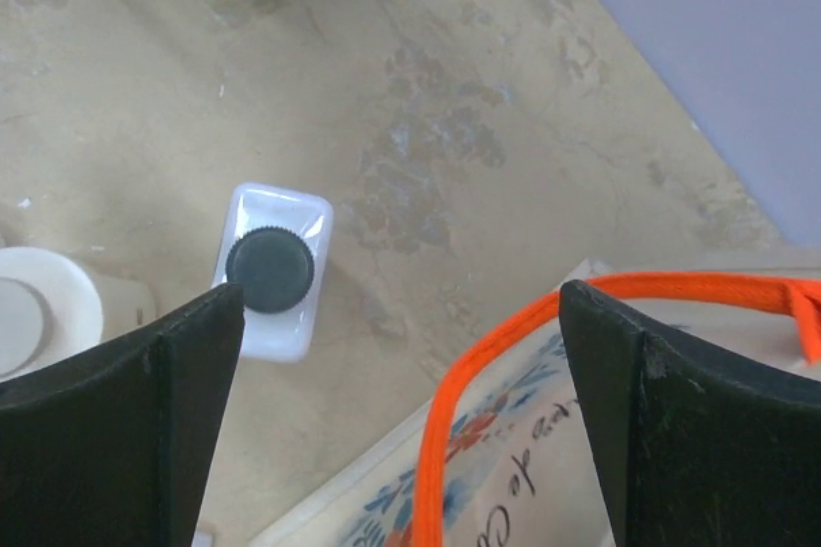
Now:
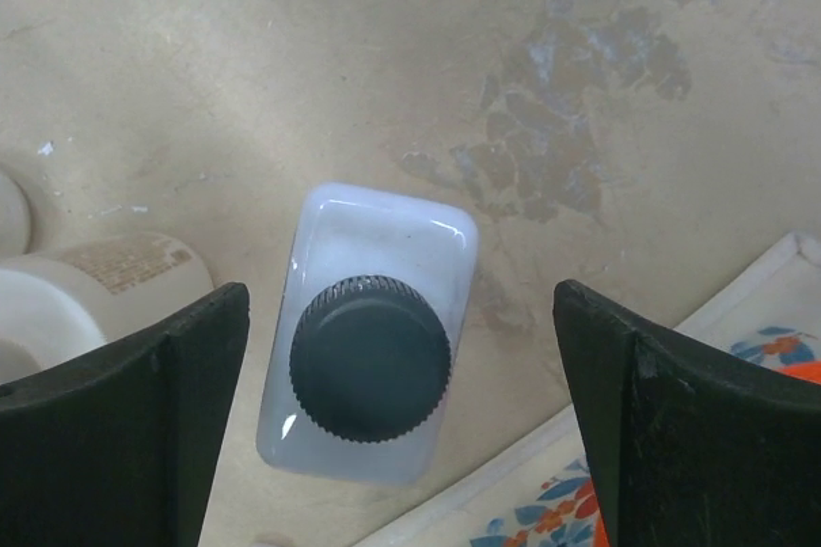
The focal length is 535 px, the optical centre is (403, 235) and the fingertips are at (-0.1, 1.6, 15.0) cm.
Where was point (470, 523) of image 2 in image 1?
[364, 493]
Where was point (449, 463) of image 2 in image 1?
[347, 446]
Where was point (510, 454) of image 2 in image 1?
[393, 435]
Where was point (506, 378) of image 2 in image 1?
[388, 374]
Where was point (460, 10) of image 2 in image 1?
[342, 107]
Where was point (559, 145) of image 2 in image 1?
[417, 199]
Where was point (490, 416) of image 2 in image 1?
[377, 406]
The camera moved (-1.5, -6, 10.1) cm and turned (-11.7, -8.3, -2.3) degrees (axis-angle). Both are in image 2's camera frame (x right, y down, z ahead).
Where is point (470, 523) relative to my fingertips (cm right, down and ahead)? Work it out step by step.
Match in image 1: (364, 493)
Lens distortion: small
Without the rotation = (364, 493) rotated by (11.7, 8.3, 2.3) degrees = (434, 368)
Shift in y = 368 - 523 = -155 px
Pixels from centre = 368 - 235 = 133 px
Depth = (focal length · move down - pixels from centre · move ahead) / shift = (535 · (-6) - 133 · 10.1) / (-155) = (-3210 - 1343.3) / (-155) = -4553.3 / (-155) = 29.4 cm
Right of the camera ≈ 3.7 cm
Down from the camera ≈ 16.0 cm
From the fingertips = (right, down, depth) - fingertips = (3.7, 16.0, 29.4) - (-0.1, 1.6, 15.0) = (3.8, 14.4, 14.4) cm
If I closed now, would that point be between the fingertips? no
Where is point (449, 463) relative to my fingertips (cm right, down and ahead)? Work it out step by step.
Match in image 1: (347, 446)
Lens distortion: small
Without the rotation = (347, 446) rotated by (11.7, 8.3, 2.3) degrees = (420, 326)
Shift in y = 326 - 463 = -137 px
Pixels from centre = 326 - 235 = 91 px
Depth = (focal length · move down - pixels from centre · move ahead) / shift = (535 · (-6) - 91 · 10.1) / (-137) = (-3210 - 919.1) / (-137) = -4129.1 / (-137) = 30.1 cm
Right of the camera = (x - centre x) · depth / focal length = (449 - 403) · 30.1 / 535 = 2.6 cm
Down from the camera = (y - centre y) · depth / focal length = (463 - 235) · 30.1 / 535 = 12.8 cm
From the fingertips = (right, down, depth) - fingertips = (2.6, 12.8, 30.1) - (-0.1, 1.6, 15.0) = (2.7, 11.2, 15.1) cm
If I closed now, would that point be between the fingertips? no
